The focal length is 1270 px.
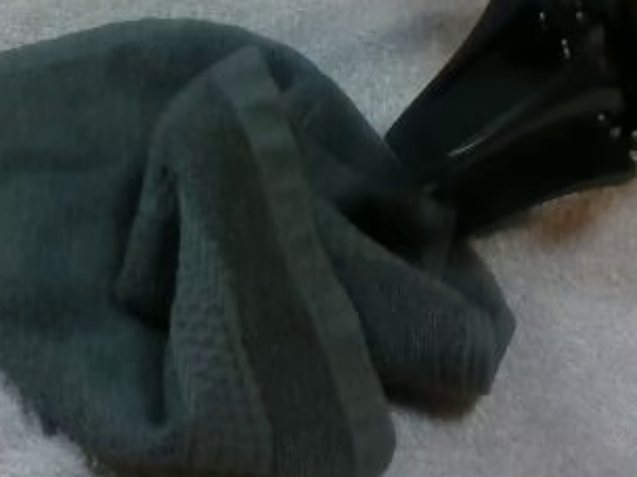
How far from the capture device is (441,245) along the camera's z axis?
47.2cm

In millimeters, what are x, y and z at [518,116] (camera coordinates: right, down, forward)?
(63, -39, 405)

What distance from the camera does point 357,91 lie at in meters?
0.543

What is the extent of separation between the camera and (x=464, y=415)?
0.457 metres

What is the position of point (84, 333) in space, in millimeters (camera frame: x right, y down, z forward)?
(-80, 33, 433)

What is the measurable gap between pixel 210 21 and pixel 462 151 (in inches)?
6.78

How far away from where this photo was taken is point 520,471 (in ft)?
1.473

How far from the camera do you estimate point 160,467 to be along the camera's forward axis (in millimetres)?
415

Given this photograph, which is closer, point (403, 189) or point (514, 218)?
point (403, 189)

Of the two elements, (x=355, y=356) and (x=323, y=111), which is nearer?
(x=355, y=356)

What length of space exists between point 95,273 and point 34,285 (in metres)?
0.022

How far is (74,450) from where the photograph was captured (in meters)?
0.411

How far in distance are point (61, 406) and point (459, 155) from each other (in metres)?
0.153

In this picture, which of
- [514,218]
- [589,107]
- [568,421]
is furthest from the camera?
[514,218]

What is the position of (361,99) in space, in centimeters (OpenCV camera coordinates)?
(1.8, -5.9, 54.1)

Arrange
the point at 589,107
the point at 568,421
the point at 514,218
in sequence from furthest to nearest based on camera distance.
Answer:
1. the point at 514,218
2. the point at 568,421
3. the point at 589,107

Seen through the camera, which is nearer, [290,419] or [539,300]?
[290,419]

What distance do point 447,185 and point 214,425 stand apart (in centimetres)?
11.2

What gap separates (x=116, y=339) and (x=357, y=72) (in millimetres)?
180

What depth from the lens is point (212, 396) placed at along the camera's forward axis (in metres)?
0.413

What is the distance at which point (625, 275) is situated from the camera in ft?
1.693

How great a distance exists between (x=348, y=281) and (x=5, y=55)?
17.3 centimetres

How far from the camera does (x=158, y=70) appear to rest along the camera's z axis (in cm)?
52.0
